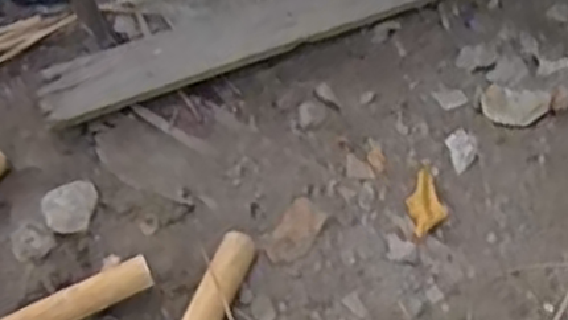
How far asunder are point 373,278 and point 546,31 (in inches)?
15.04

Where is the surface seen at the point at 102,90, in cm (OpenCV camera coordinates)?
(-22.3, -8.5, 111.6)

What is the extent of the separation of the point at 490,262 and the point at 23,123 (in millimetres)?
587

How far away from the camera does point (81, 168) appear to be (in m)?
1.090

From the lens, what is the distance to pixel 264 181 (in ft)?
3.398

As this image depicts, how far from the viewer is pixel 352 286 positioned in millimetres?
955

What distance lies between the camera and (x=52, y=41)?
3.966ft

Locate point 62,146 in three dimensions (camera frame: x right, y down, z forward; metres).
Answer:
(-0.272, -0.017, 1.117)

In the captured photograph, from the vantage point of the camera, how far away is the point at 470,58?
1106 mm

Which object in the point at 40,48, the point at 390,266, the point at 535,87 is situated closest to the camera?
the point at 390,266

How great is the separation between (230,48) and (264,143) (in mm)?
142

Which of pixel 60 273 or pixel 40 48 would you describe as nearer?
pixel 60 273

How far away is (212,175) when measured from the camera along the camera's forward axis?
1.055 metres

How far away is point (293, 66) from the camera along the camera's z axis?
1.128m

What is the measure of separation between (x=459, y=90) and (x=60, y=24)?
20.86 inches

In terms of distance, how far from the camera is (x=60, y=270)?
1.009 meters

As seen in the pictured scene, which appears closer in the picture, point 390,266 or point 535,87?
point 390,266

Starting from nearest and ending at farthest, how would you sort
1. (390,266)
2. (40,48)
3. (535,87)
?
(390,266) → (535,87) → (40,48)

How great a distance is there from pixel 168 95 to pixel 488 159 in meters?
0.394

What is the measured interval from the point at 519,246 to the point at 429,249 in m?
0.093

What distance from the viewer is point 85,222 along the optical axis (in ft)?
3.381

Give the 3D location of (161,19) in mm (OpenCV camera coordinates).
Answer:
(-158, -181, 1169)
